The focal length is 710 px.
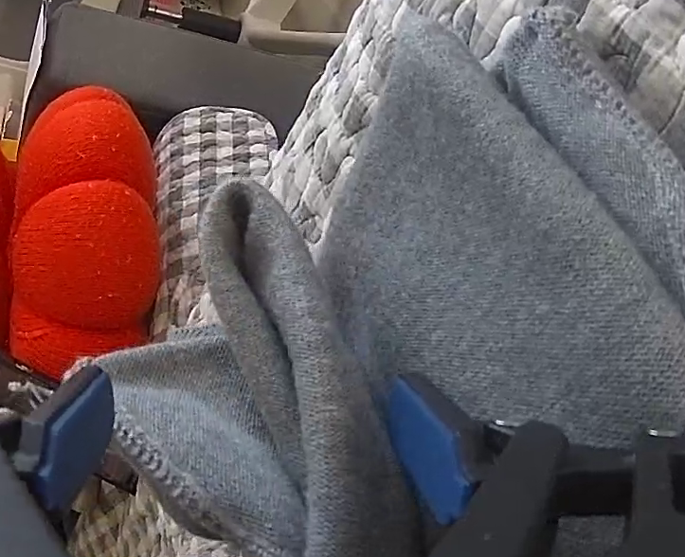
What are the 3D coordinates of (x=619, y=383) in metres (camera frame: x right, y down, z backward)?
(0.053, 0.020, -0.126)

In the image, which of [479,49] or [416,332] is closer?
[416,332]

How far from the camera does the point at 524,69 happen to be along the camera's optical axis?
167 millimetres

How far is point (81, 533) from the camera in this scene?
2.155 ft

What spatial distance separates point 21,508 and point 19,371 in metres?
0.483

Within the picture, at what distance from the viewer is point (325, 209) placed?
12.04 inches

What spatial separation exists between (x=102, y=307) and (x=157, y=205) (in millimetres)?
166

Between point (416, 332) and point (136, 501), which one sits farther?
point (136, 501)

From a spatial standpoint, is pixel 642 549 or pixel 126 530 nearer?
pixel 642 549

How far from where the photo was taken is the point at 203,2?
6.102ft

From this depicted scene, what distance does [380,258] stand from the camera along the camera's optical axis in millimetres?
201

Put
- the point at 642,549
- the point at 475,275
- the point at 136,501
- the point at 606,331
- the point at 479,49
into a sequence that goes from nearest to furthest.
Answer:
the point at 642,549 < the point at 606,331 < the point at 475,275 < the point at 479,49 < the point at 136,501

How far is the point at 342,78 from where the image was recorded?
310mm

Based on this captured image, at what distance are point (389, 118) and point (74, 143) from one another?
16.61 inches

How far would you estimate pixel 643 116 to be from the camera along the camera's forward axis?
157 millimetres

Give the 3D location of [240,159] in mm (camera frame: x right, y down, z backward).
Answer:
(-97, -113, -660)

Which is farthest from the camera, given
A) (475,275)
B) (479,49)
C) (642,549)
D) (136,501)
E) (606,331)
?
(136,501)

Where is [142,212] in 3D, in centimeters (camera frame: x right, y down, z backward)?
(-15.8, -5.1, -54.1)

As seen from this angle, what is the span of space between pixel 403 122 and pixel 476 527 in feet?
0.458

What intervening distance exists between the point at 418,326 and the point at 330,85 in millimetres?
181

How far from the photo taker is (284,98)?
2.786 feet

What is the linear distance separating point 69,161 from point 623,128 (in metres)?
0.496

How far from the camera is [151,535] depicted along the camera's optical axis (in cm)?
50.7
